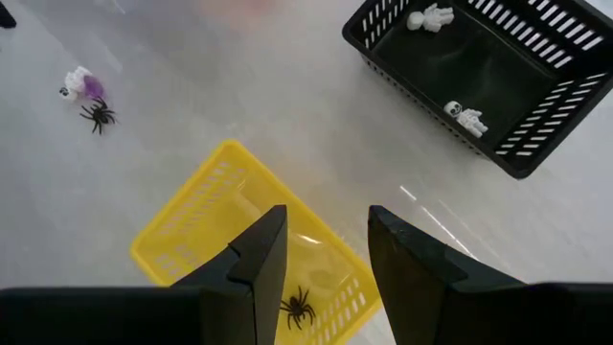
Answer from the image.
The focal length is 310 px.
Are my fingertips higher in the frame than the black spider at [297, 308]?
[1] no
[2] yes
[2] yes

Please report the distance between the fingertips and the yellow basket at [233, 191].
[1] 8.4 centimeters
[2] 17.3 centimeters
[2] 17.3 centimeters

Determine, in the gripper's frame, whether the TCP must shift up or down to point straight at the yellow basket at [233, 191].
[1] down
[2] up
[1] down

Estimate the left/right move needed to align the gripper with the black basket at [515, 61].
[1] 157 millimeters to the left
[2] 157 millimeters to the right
[2] 157 millimeters to the right

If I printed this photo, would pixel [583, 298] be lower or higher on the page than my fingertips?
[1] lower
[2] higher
[1] lower

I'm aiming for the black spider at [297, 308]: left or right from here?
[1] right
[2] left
[2] left

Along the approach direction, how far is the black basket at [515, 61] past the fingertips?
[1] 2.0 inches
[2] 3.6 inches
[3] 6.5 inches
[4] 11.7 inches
[3] 6.5 inches

